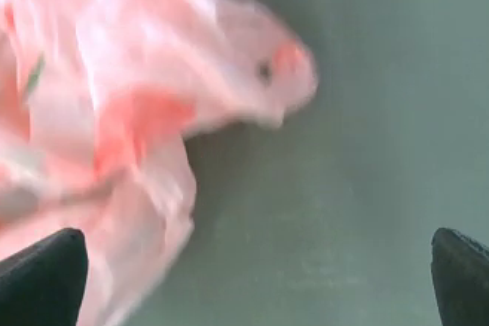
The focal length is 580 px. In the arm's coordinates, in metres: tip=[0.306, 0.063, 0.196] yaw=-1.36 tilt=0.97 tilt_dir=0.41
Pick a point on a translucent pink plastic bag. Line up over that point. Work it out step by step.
Translucent pink plastic bag: at (91, 49)
Where the gripper would land: (354, 220)
Gap right in the image ~ -0.090 m
Gap up in the image ~ 0.072 m
Image right, in the arm's axes = (cos(yaw), sin(yaw)) = (cos(-1.36), sin(-1.36)) = (0.209, -0.978)
Image up, in the arm's axes = (-sin(yaw), cos(yaw)) = (0.978, 0.209)
Move = gap right * image right + gap up * image up = -0.090 * (0.209, -0.978) + 0.072 * (0.978, 0.209) = (0.052, 0.103) m
Goal = tip + move = (0.306, 0.063) + (0.052, 0.103) = (0.358, 0.166) m
Length of the move = sqrt(0.052**2 + 0.103**2) = 0.115 m
Lined up already (within 0.02 m)? 0.115 >= 0.02, so no
